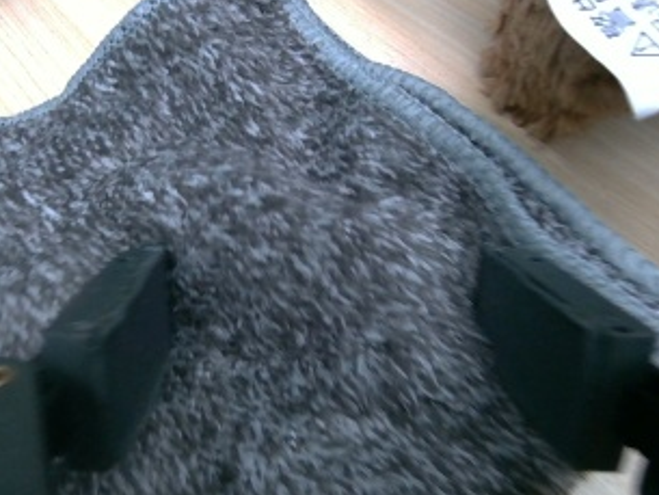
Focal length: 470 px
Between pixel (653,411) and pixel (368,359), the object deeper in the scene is pixel (368,359).
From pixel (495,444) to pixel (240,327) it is 5 cm.
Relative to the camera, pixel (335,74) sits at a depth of 13 cm.
